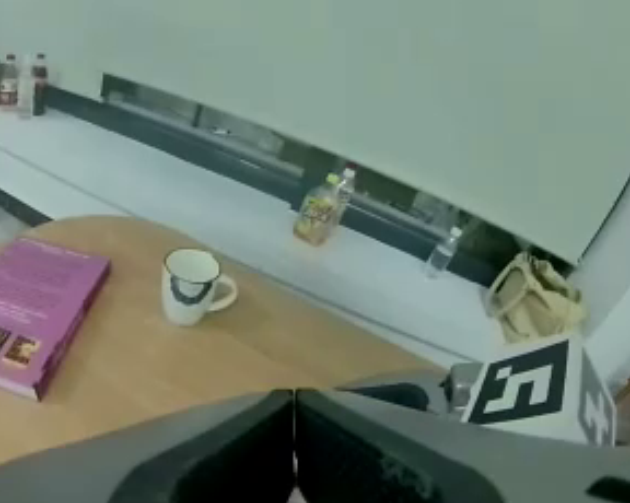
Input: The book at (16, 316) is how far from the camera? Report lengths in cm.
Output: 31.4 centimetres
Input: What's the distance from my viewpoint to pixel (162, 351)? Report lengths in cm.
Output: 40.5 centimetres
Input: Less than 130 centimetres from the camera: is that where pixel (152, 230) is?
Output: yes
